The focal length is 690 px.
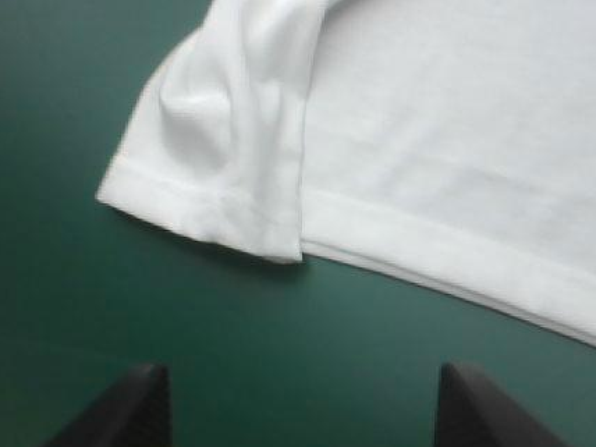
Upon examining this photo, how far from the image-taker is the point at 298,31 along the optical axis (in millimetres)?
277

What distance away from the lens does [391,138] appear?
267mm

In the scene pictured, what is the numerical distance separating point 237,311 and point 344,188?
62 mm

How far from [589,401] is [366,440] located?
0.072 m

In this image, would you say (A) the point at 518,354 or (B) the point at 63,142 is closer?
(A) the point at 518,354

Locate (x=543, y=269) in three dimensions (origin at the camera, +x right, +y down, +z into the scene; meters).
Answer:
(0.083, 0.016, 0.234)

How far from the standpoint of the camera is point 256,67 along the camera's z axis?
0.274m

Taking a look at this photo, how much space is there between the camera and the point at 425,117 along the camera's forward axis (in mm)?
266

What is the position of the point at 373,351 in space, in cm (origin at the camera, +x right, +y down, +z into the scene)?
(2.7, 4.5, 24.1)

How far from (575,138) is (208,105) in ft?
0.445

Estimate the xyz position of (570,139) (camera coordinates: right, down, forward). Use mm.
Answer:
(97, -30, 247)

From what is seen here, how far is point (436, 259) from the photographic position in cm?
24.6

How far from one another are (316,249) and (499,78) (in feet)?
0.313

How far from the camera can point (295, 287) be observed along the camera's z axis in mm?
257

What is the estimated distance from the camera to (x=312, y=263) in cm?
25.9

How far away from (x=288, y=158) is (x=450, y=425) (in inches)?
6.98

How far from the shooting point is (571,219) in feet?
0.778

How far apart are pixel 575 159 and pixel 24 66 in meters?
0.255

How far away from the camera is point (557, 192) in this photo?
0.242 m
